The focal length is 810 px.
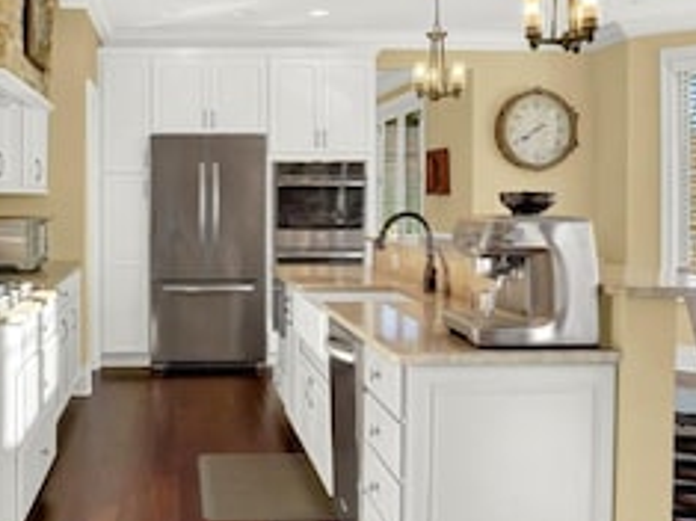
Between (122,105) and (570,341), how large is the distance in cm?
456

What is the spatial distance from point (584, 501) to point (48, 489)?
233 cm

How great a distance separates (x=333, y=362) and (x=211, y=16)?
11.8 feet

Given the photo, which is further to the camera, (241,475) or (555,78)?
(555,78)

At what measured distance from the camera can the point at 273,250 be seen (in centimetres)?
625

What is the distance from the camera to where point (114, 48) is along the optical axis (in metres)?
6.05

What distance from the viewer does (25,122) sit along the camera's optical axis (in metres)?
3.84

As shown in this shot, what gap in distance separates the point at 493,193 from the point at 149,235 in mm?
2960

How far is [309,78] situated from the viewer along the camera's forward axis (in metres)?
6.40

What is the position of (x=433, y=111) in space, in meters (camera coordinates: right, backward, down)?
(0.73, -7.69, -1.41)

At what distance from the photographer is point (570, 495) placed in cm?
249

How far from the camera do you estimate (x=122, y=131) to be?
608 centimetres

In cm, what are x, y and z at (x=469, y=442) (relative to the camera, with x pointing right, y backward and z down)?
(32, -243, 51)

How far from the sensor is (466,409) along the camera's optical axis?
7.94 ft

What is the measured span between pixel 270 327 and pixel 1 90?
11.7ft

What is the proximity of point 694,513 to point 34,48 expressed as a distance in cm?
300

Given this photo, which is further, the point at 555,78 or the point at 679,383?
the point at 555,78

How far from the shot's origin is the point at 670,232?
6639 mm

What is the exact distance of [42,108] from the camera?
3635 millimetres

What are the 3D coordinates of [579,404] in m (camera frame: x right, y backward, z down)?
(0.62, -2.48, 0.40)
